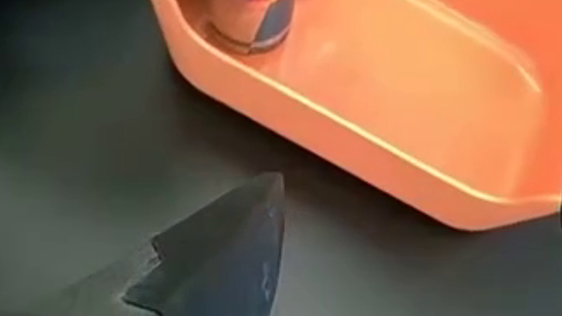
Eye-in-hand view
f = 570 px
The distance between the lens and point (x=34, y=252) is 12 inches.
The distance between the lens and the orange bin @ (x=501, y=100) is 15 inches.
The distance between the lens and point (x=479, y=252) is 13 inches.
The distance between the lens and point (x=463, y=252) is 13 inches.
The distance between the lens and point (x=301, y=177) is 13 inches.
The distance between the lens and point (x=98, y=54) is 14 inches.
